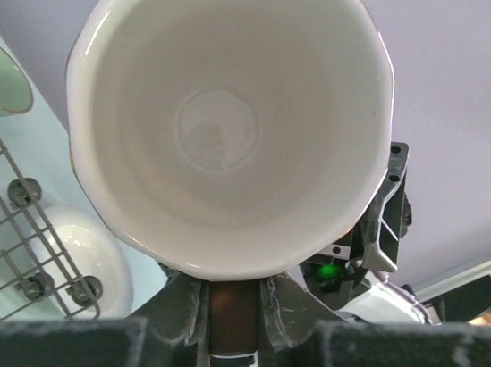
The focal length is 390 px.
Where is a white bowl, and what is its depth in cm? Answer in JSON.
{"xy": [232, 79], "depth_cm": 12.0}
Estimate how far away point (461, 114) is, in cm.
71.4
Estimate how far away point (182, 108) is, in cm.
12.1
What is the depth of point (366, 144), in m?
0.10
